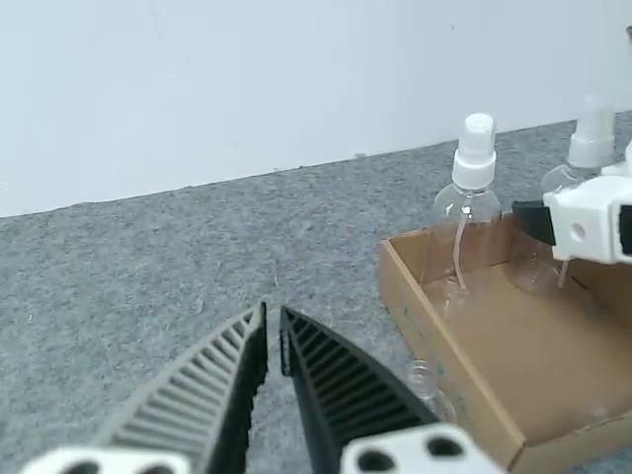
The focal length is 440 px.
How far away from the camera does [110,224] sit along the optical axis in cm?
40.5

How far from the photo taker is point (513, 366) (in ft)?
0.979

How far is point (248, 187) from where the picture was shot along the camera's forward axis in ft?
1.452

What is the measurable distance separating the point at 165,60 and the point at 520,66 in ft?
1.167

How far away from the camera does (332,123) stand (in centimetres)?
46.3

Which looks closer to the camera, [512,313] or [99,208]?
[512,313]

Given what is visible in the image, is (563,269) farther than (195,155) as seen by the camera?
No

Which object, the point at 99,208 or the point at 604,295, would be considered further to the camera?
the point at 99,208

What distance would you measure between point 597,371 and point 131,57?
431mm

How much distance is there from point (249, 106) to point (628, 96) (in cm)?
44.8

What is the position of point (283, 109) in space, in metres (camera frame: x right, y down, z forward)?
(-0.031, -0.131, 0.442)

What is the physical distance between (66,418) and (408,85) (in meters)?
0.406

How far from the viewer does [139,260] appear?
0.374 m

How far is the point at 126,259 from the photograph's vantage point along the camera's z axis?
37.5 centimetres

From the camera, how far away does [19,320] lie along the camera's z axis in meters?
0.331

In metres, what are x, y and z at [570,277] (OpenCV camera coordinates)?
(0.200, 0.029, 0.350)

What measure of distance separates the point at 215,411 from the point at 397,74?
1.386 ft

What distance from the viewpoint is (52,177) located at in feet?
1.405

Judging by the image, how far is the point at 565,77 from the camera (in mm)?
489

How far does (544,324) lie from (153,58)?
382 mm

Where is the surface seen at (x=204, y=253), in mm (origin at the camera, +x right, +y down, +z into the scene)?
(-93, 10, 377)
